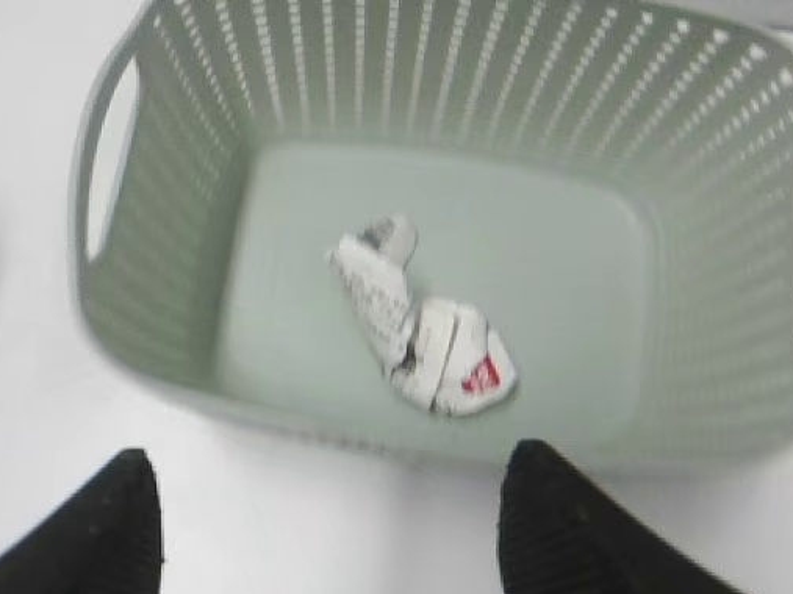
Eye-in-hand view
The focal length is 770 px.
1. How should I move, left or right, to get my gripper in line with the waste paper @ x=421, y=324? Return JSON.
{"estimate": "right"}
2. left or right of the gripper, the green basket @ x=154, y=313? Return JSON.
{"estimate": "left"}
3. How far ahead, along the approach direction, is the waste paper @ x=421, y=324 from the gripper fingers? Answer in cm. Return JSON.
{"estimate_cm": 14.8}
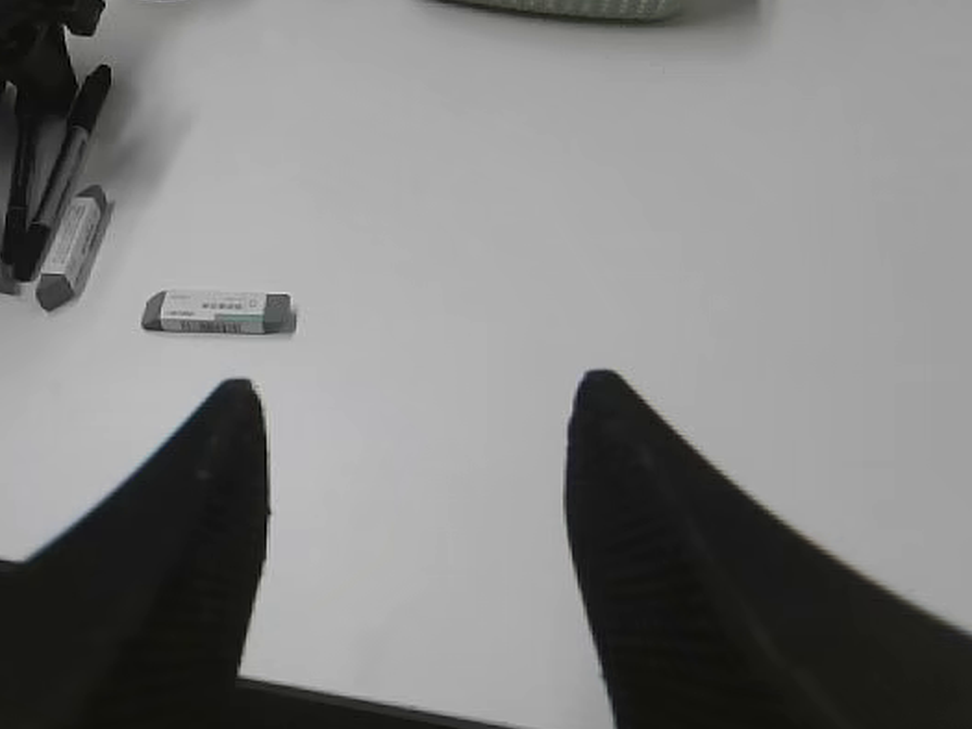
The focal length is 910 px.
4. How should I move, left or right, to get my gripper in line with the dark pen @ x=67, y=163? Return JSON.
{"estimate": "left"}
5. How far ahead, along the approach direction, is the dark pen @ x=67, y=163 from the gripper fingers? Answer in cm. Return JSON.
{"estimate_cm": 31.5}
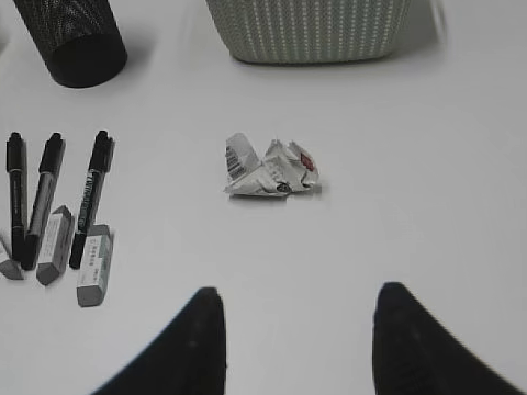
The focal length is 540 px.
6. How should I move, left or right, to get my gripper in line with the basket @ x=310, y=18? Return JSON.
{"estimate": "right"}
7. How far ahead, along the approach direction, is the basket @ x=310, y=18 from the gripper fingers? Answer in cm. Return JSON.
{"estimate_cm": 38.9}
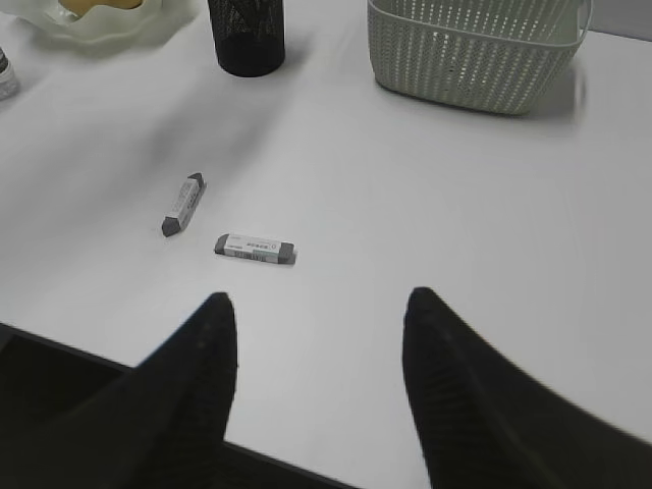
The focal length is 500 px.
8. How should I move, left or right, to get my gripper in line with the pen holder @ x=246, y=35? Return JSON.
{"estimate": "left"}
9. How far ahead, along the approach direction, is the pen holder @ x=246, y=35 from the gripper fingers? Answer in cm. Return JSON.
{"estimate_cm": 43.5}
